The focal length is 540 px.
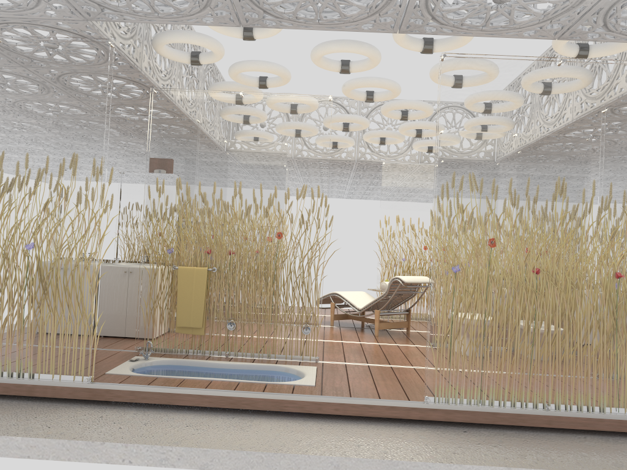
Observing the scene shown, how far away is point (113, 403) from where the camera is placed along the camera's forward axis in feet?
13.6

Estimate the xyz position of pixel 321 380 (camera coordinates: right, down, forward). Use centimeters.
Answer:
(7, 125, 466)

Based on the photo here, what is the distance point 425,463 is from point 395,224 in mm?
5950

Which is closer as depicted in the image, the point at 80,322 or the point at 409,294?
the point at 80,322

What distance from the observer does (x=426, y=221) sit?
8993 millimetres

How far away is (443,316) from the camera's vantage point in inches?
157

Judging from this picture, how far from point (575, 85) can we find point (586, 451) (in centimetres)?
259

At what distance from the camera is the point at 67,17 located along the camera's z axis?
422cm

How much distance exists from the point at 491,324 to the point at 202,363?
8.54ft

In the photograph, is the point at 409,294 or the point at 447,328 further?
the point at 409,294

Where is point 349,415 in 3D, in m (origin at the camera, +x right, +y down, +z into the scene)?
(0.27, 1.39, 4.16)

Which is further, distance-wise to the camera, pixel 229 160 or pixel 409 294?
pixel 409 294

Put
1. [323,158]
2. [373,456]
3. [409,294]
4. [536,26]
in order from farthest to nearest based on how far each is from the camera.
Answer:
[409,294] > [323,158] > [536,26] > [373,456]

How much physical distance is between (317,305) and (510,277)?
1938 mm

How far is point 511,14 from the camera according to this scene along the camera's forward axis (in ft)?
12.4

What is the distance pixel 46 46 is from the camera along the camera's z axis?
4128 mm

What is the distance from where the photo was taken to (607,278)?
397cm

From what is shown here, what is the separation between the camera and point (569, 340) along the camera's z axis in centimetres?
397

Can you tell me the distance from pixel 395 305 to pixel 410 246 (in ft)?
5.45

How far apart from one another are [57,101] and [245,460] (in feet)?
9.66

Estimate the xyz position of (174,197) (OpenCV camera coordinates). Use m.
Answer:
(-1.36, -0.37, 5.33)

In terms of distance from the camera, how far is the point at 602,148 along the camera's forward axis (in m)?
4.00

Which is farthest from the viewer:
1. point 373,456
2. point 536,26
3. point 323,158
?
point 323,158
